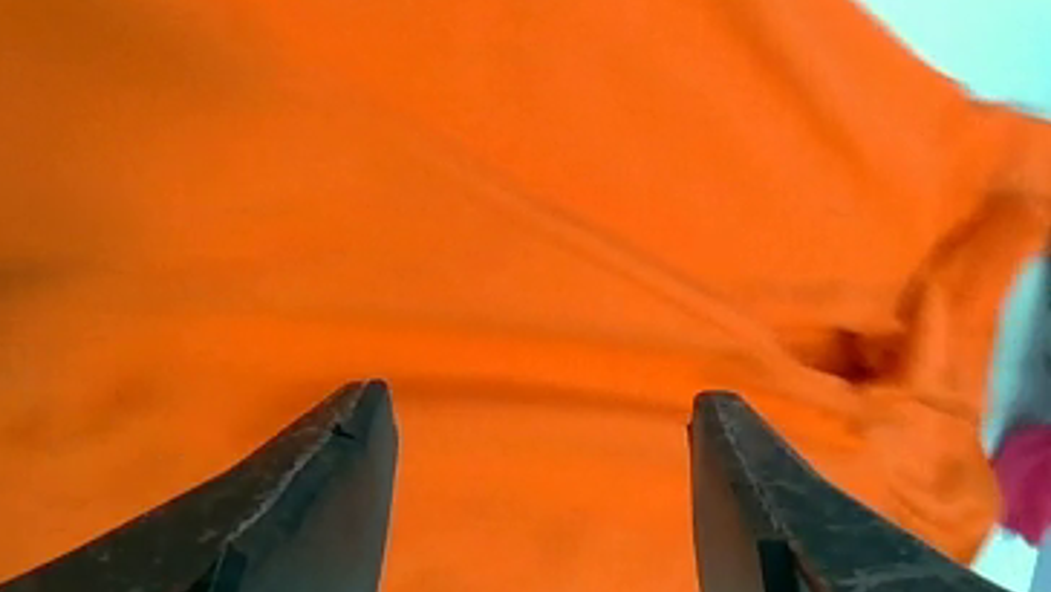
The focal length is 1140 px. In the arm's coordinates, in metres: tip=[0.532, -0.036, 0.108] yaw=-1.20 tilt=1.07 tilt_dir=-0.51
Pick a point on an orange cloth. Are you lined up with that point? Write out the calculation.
Orange cloth: at (200, 27)
Going straight down, the gripper lands at: (197, 314)
Gap right in the image ~ 0.004 m
Gap up in the image ~ 0.047 m
Image right, in the arm's axes = (cos(yaw), sin(yaw)) = (cos(-1.20), sin(-1.20)) = (0.362, -0.932)
Image up, in the arm's axes = (-sin(yaw), cos(yaw)) = (0.932, 0.362)
Move = gap right * image right + gap up * image up = 0.004 * (0.362, -0.932) + 0.047 * (0.932, 0.362) = (0.045, 0.013) m
Target = tip + move = (0.532, -0.036) + (0.045, 0.013) = (0.577, -0.023) m
Distance to move = sqrt(0.045**2 + 0.013**2) = 0.047 m
Lined up (within 0.02 m)? 0.047 >= 0.02, so no
